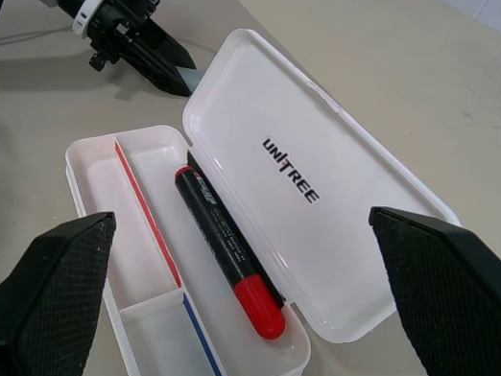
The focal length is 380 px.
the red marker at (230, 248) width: 0.7 inches
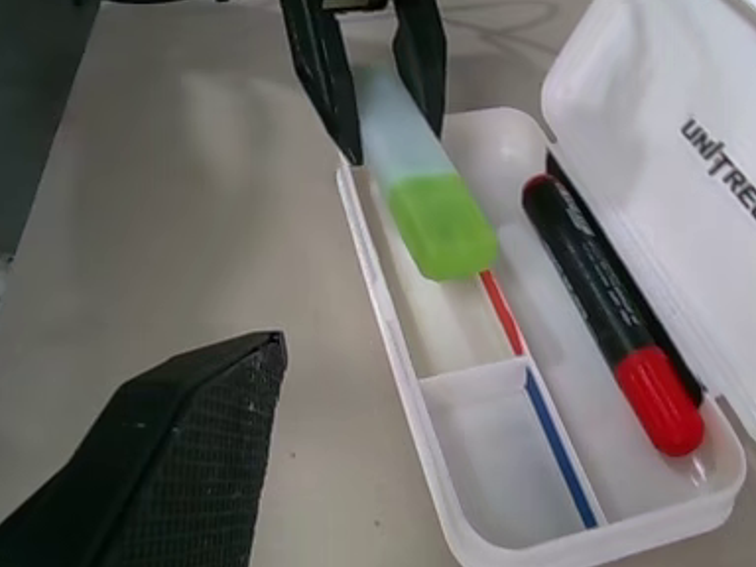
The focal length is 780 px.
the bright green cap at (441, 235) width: 1.1 inches
